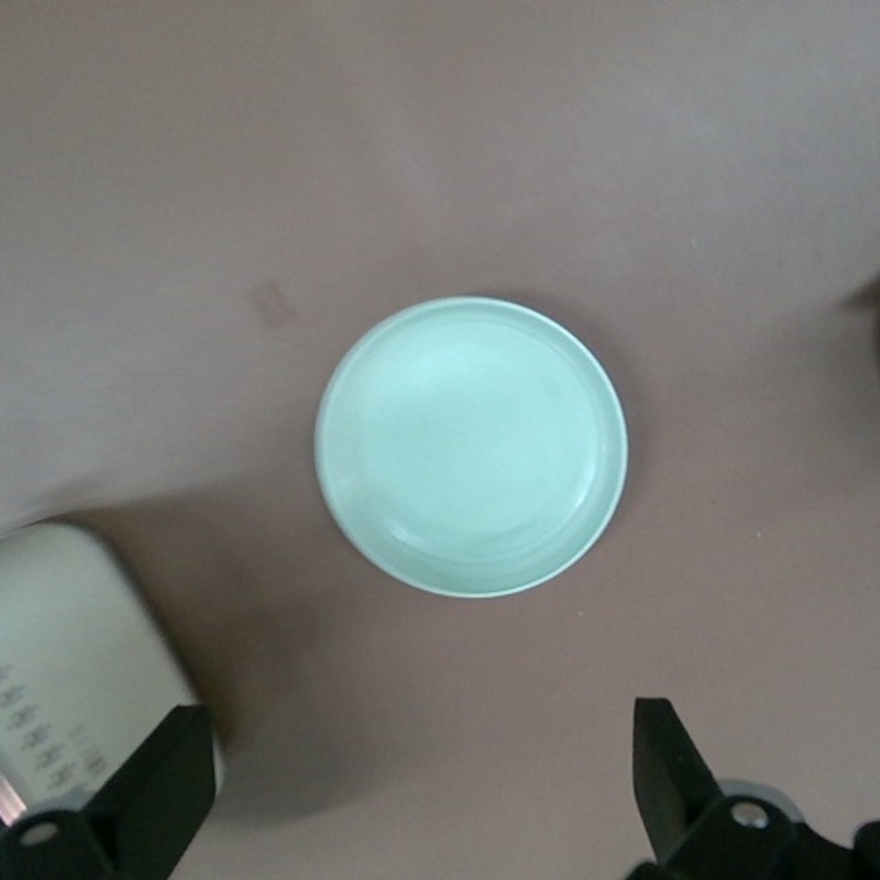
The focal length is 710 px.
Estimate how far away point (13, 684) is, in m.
0.379
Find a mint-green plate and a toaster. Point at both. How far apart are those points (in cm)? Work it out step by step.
Mint-green plate: pixel (472, 446), depth ≈ 47.3 cm
Toaster: pixel (28, 679), depth ≈ 38.9 cm
Difference across the image ≈ 27.7 cm
Depth difference = 47.3 - 38.9 = 8.4 cm
Distance = √(difference across the image² + depth difference²) = √(27.7² + 8.4²) = 28.9 cm
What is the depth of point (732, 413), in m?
0.469
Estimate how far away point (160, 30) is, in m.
0.428
